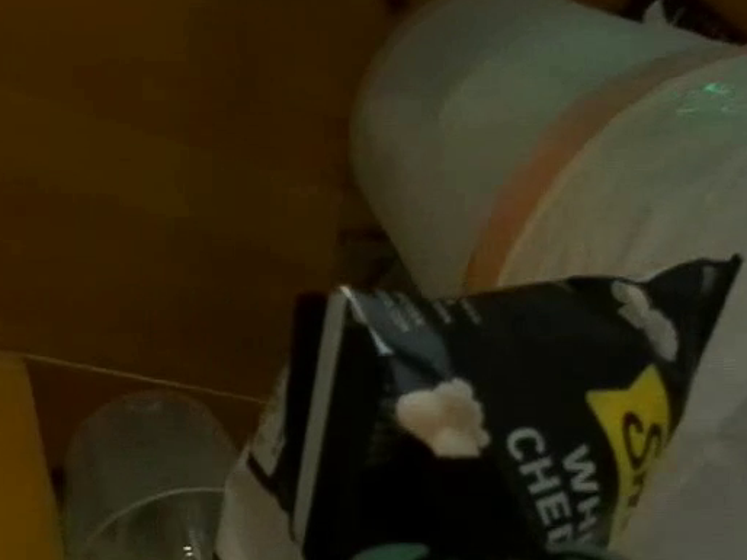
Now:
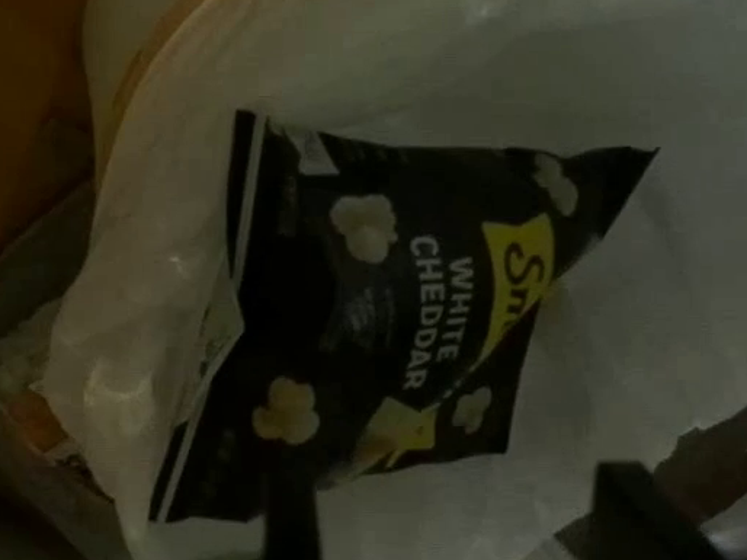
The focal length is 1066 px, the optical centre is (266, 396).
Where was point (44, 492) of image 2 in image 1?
hidden
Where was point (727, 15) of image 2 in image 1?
out of view
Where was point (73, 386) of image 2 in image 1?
out of view
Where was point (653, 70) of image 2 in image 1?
out of view
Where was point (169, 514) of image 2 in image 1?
out of view
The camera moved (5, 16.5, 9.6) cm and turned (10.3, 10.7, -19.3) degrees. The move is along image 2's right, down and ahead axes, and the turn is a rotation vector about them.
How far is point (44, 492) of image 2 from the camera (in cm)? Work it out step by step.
Match in image 1: hidden, so can't triangulate
Depth by eye ≈ 58.3 cm
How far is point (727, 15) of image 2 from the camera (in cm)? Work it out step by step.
Match in image 1: out of view, so can't triangulate
Depth by eye ≈ 26.4 cm
